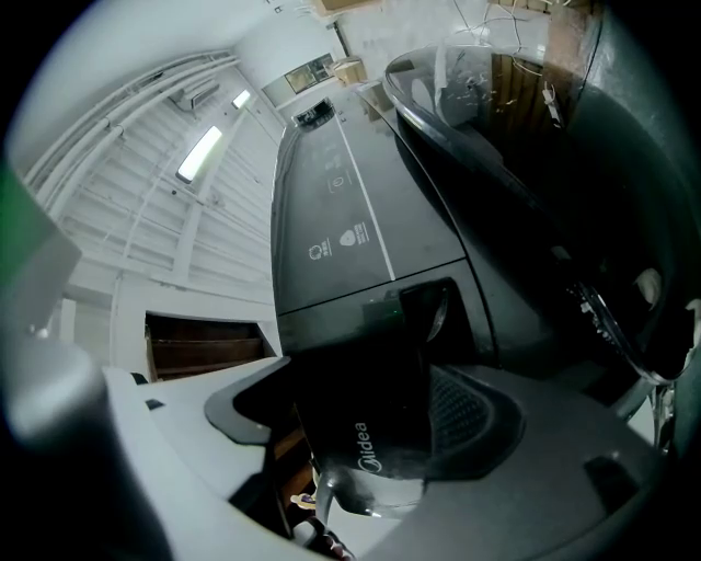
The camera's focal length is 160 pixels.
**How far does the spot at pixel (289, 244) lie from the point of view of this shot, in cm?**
12.4 cm

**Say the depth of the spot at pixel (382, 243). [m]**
0.094 m

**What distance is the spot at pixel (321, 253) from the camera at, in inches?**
4.3 in

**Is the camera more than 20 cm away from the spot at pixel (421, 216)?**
no

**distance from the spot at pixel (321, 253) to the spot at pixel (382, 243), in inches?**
1.6 in

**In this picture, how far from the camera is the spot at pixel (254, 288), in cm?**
213.0 cm

